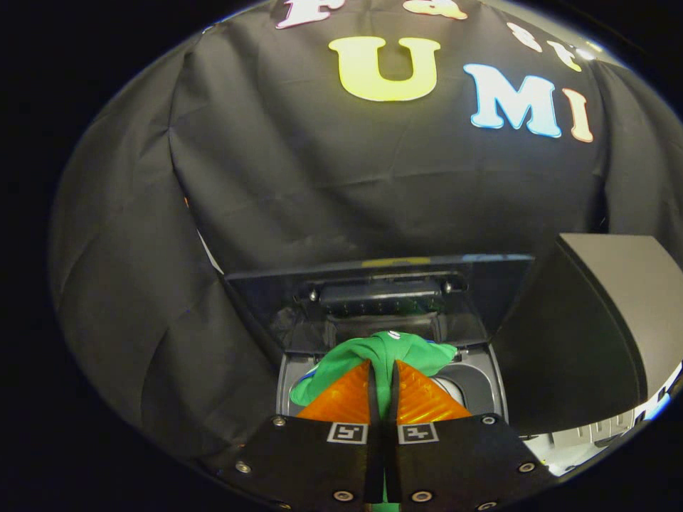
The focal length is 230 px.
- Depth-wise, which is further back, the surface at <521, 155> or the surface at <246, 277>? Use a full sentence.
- Of the pair the surface at <521, 155> and the surface at <246, 277>, the one farther out is the surface at <521, 155>.
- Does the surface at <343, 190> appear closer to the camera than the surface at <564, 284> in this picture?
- Nope
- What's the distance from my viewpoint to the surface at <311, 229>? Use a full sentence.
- The surface at <311, 229> is at a depth of 70.3 centimeters.
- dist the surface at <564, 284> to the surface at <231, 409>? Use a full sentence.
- The segment joining the surface at <564, 284> and the surface at <231, 409> has a length of 101.9 centimeters.
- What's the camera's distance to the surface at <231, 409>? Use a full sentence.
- Along the camera's viewing axis, the surface at <231, 409> is 59.6 centimeters out.
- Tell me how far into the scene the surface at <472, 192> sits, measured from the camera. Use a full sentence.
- The depth at the surface at <472, 192> is 64.5 centimeters.
